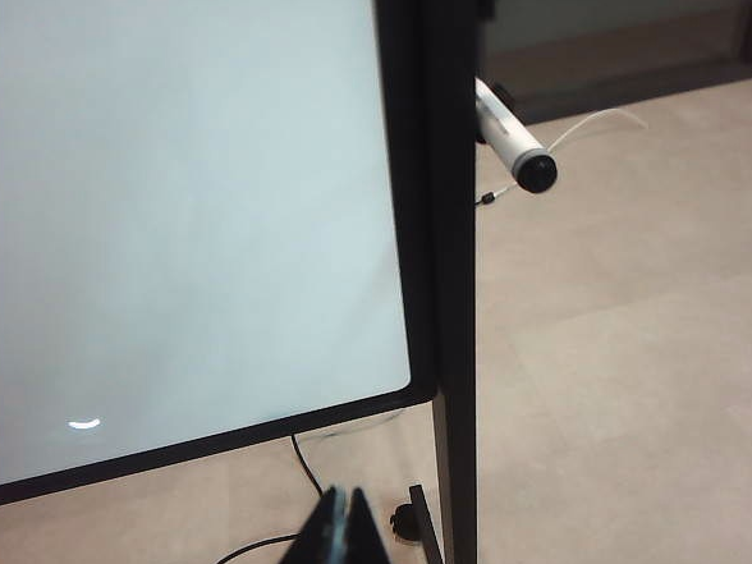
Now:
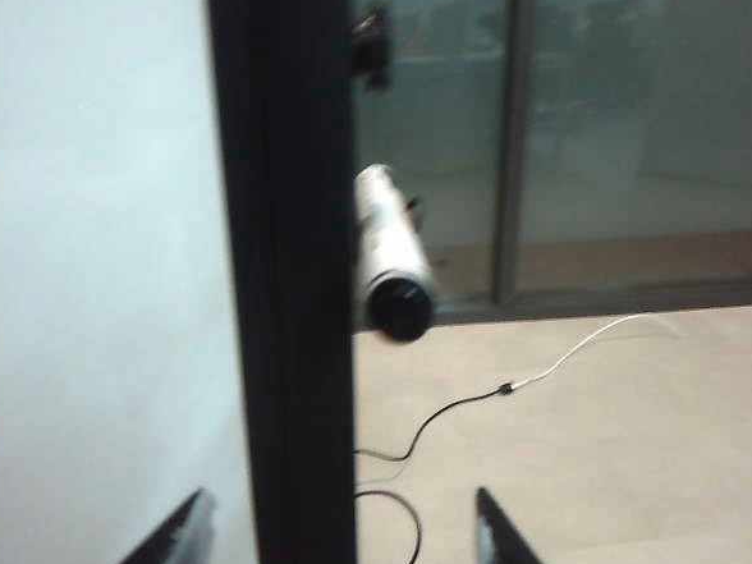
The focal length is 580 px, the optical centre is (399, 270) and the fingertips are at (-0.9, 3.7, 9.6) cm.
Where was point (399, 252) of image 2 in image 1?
[526, 136]
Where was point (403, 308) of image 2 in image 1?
[543, 174]
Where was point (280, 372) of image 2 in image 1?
[427, 220]
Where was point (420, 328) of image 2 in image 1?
[552, 184]
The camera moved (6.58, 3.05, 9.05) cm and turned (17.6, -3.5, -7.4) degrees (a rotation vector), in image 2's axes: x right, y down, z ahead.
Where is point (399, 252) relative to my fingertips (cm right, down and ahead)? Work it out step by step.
Match in image 1: (526, 136)
Lens distortion: small
Corrected for the turn = (526, 136) rotated by (-17.6, 3.5, 7.4) degrees = (566, 335)
Parallax in x = 566 - 399 = 167 px
Pixels from centre = 566 - 399 = 167 px
Depth = (focal length × move right - pixels from centre × move ahead) / parallax = (580 × 6.58 - 167 × 9.05) / 167 = (3816.4 - 1511.35) / 167 = 2305.05 / 167 = 13.8 cm
Right of the camera = (x - centre x) × depth / focal length = (399 - 399) × 13.8 / 580 = 0.0 cm
Down from the camera = (y - centre y) × depth / focal length = (252 - 270) × 13.8 / 580 = -0.4 cm
From the fingertips = (right, down, depth) - fingertips = (0.0, -0.4, 13.8) - (-0.9, 3.7, 9.6) = (0.9, -4.1, 4.2) cm
Between the fingers? no
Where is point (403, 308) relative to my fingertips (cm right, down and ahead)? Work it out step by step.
Match in image 1: (543, 174)
Lens distortion: small
Corrected for the turn = (543, 174) rotated by (-17.6, 3.5, 7.4) degrees = (581, 375)
Parallax in x = 581 - 403 = 178 px
Pixels from centre = 581 - 399 = 182 px
Depth = (focal length × move right - pixels from centre × move ahead) / parallax = (580 × 6.58 - 182 × 9.05) / 178 = (3816.4 - 1647.1) / 178 = 2169.3 / 178 = 12.2 cm
Right of the camera = (x - centre x) × depth / focal length = (403 - 399) × 12.2 / 580 = 0.1 cm
Down from the camera = (y - centre y) × depth / focal length = (308 - 270) × 12.2 / 580 = 0.8 cm
From the fingertips = (right, down, depth) - fingertips = (0.1, 0.8, 12.2) - (-0.9, 3.7, 9.6) = (1.0, -2.9, 2.6) cm
Between the fingers? no
